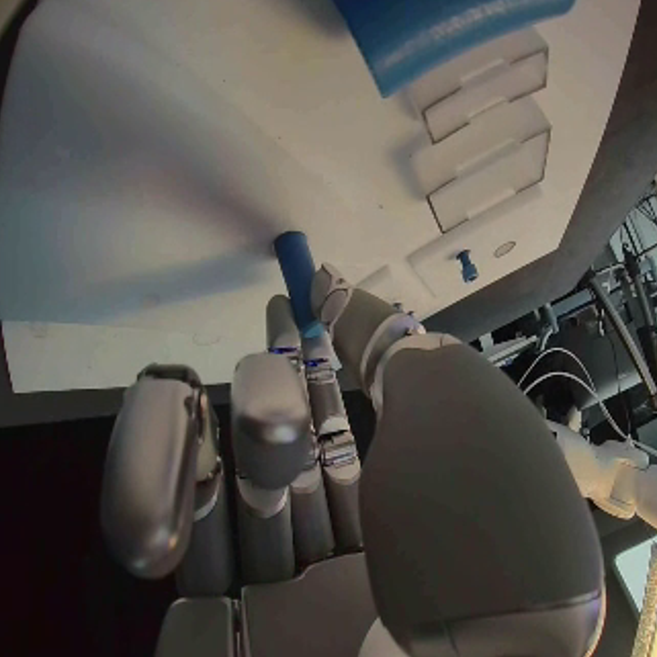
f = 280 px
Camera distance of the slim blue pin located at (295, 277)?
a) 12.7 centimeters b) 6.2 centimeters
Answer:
a)
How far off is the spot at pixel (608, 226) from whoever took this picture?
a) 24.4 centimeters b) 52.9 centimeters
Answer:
a)
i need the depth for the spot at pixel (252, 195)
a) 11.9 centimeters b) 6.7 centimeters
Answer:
a)
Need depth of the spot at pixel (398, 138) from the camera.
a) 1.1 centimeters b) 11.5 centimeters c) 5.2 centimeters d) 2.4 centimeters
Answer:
b)
